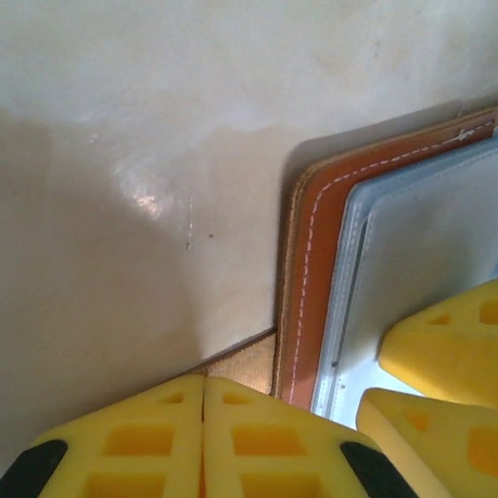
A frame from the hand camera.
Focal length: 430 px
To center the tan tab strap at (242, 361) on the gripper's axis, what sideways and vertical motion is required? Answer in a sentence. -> Depth aside, aligning with the tan tab strap at (242, 361) needs a move of 0.9cm to the right and 0.5cm up.
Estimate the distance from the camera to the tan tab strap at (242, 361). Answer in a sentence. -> The depth of the tan tab strap at (242, 361) is 9.7cm.
